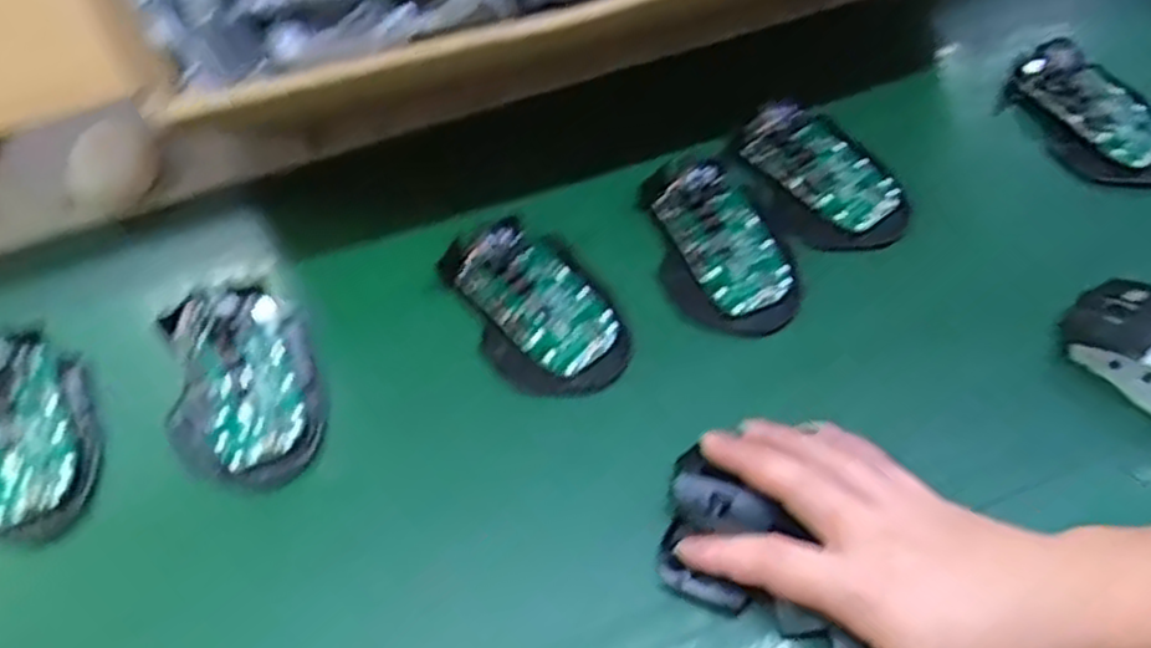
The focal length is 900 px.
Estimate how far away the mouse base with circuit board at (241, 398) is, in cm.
44.9
